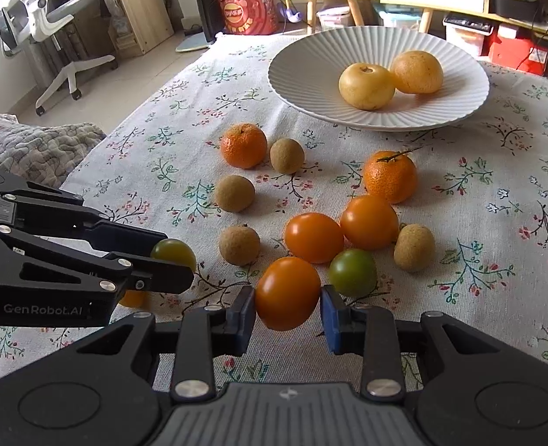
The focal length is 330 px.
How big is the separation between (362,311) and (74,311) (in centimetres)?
10.0

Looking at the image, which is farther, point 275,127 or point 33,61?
point 33,61

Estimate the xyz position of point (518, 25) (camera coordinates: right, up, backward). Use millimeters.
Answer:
(809, 659, -695)

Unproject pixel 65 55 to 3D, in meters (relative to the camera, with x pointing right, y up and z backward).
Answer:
(-1.240, 0.971, -1.429)

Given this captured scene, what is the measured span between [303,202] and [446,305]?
118mm

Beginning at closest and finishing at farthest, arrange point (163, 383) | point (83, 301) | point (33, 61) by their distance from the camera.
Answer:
point (83, 301) → point (163, 383) → point (33, 61)

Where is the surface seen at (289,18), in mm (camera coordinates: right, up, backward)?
(56, 820, -1119)

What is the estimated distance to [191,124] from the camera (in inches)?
12.47

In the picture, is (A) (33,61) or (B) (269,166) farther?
(A) (33,61)

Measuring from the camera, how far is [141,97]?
1177 mm

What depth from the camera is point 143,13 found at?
1422mm

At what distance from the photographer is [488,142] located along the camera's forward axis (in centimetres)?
22.0

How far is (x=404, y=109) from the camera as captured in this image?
0.257 metres

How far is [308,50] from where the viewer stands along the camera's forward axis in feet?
1.023

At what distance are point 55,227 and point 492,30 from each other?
1263 millimetres

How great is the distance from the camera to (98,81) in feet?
4.817

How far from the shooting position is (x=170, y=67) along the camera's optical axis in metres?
1.286

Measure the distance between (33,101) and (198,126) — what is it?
7.089 feet

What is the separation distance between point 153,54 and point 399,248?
1.754 m

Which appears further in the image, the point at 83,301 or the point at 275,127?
the point at 275,127

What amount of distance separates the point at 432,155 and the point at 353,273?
0.403 feet

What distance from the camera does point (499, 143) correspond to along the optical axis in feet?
0.716

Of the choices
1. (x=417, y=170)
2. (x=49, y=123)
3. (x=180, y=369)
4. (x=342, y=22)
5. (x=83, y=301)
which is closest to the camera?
(x=180, y=369)
